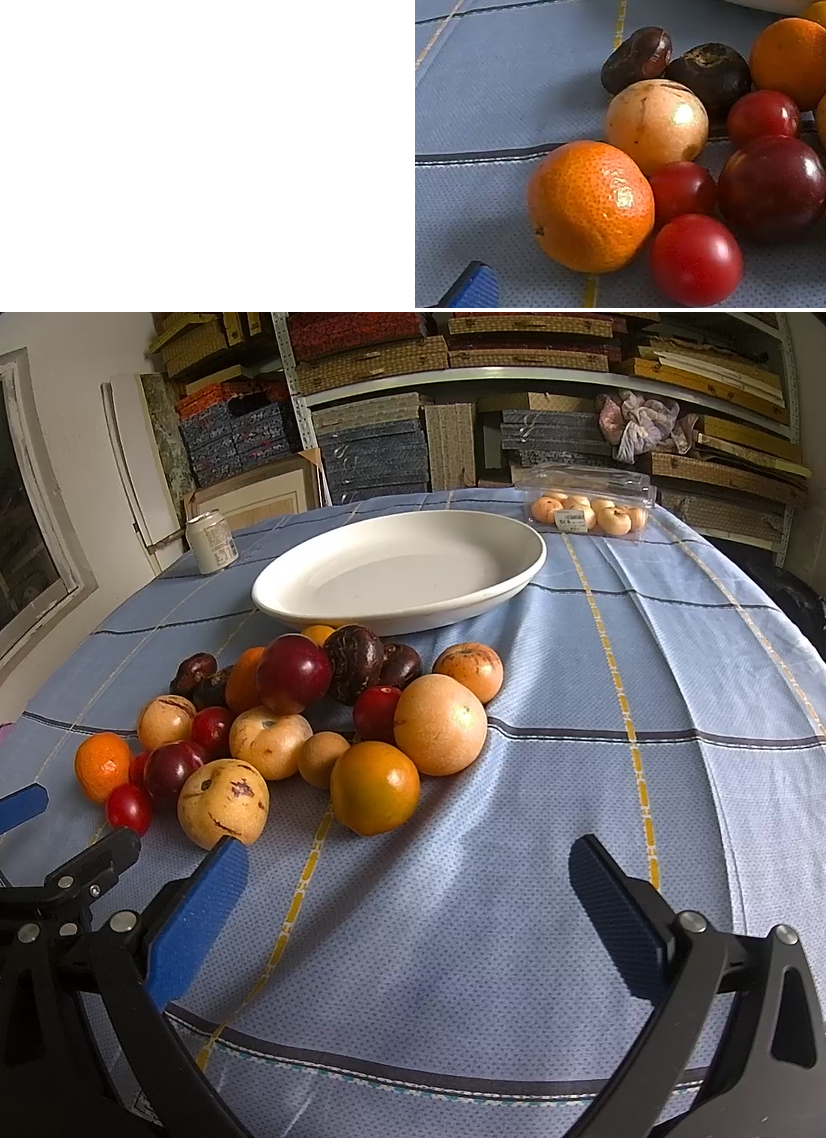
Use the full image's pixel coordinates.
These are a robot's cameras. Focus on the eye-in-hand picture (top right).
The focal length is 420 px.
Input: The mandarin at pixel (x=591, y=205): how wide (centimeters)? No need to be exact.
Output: around 4 cm
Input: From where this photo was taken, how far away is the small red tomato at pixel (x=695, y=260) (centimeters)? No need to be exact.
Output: around 13 cm
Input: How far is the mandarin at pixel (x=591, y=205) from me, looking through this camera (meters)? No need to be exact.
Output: around 0.13 m
